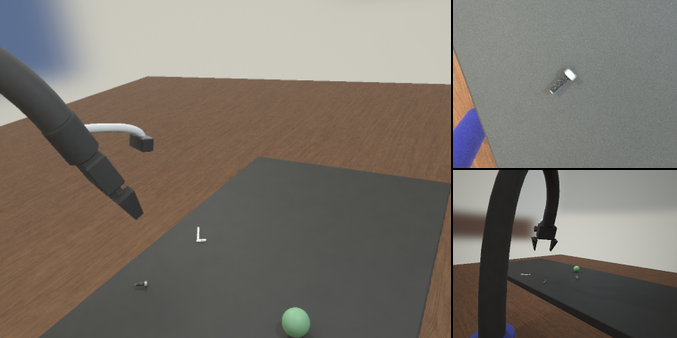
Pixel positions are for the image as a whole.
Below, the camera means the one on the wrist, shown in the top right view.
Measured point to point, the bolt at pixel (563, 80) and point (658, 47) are 0.080 m apart.
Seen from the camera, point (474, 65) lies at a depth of 0.257 m.
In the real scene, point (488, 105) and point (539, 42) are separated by 0.069 m, point to point.
